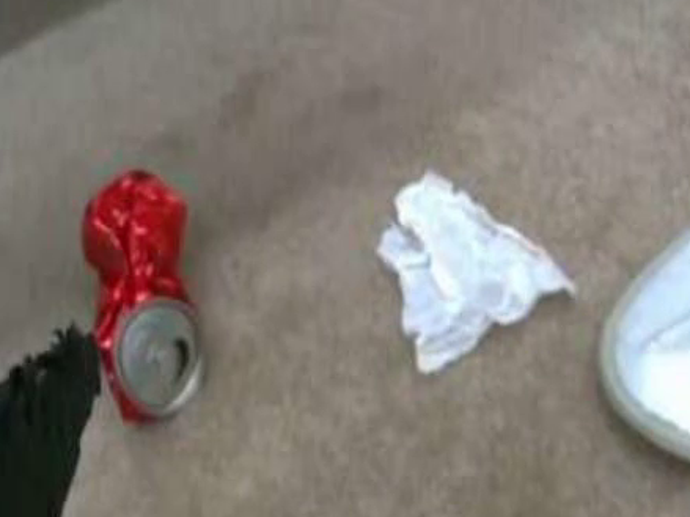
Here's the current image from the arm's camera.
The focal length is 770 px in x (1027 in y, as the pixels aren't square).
the red can located at x=137, y=293 camera range = 42.4 centimetres
depth to the small white tissue located at x=461, y=267 = 44.4 centimetres
estimated depth of the point at x=598, y=120 = 51.7 centimetres
